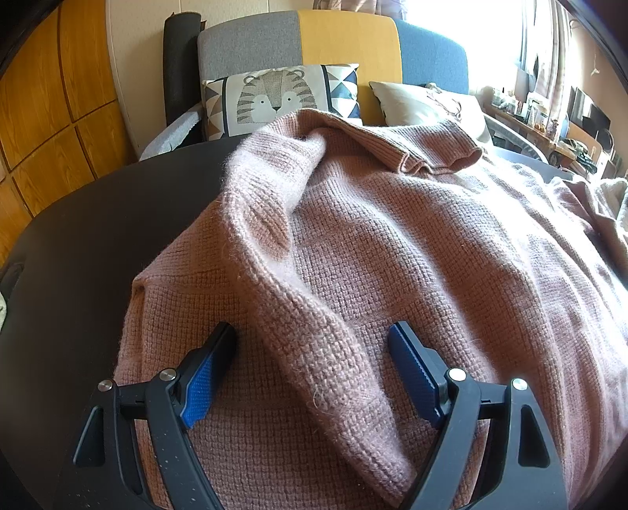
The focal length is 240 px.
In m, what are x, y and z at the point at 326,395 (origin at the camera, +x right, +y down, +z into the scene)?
(0.006, 0.049, 0.081)

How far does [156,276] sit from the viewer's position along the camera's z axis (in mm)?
130

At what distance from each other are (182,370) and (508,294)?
0.524ft

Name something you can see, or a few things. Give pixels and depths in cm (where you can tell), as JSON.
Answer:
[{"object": "pink knitted sweater", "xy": [393, 235], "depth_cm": 14.3}, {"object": "tiger cushion", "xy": [275, 98], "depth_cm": 60.4}, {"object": "black table", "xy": [79, 255]}]

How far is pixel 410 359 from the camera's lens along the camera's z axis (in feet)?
0.280

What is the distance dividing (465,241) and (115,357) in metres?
0.243

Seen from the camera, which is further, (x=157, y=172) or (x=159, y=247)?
(x=157, y=172)

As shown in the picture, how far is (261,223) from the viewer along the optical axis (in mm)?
123

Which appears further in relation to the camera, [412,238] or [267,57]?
[267,57]

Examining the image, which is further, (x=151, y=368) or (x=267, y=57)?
(x=267, y=57)

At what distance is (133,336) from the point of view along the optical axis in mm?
113

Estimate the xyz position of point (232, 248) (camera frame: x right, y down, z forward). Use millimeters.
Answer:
(-34, -6, 104)

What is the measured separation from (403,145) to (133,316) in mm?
258

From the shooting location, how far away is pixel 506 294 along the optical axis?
99mm

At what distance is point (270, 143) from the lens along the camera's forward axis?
17.6 centimetres

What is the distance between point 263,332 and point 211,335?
2.8 centimetres

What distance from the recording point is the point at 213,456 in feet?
0.261

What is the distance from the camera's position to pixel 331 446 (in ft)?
0.281
